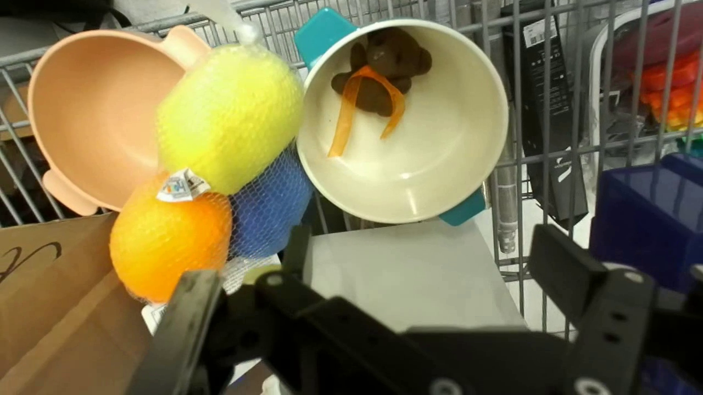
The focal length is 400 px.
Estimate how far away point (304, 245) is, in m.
0.137
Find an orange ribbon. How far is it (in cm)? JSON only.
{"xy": [344, 123], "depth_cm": 27.5}
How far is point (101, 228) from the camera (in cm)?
26.7
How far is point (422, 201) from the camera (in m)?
0.272
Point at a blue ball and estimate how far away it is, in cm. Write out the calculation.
Pixel: (269, 205)
Edges: (230, 245), (308, 179)
Span in pixels = sqrt((308 - 230)^2 + (245 - 179)^2) = 102 px
True span ≈ 6.3 cm
Distance = focal length * true span / span in pixels = 400 * 6.3 / 102 = 24.7 cm
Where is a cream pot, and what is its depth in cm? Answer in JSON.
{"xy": [444, 148], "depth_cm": 28.5}
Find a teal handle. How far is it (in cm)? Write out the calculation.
Pixel: (324, 36)
Edges: (307, 21), (330, 47)
Span in pixels = sqrt((330 - 307)^2 + (47 - 21)^2) = 35 px
True span ≈ 1.9 cm
Distance = focal length * true span / span in pixels = 400 * 1.9 / 35 = 21.7 cm
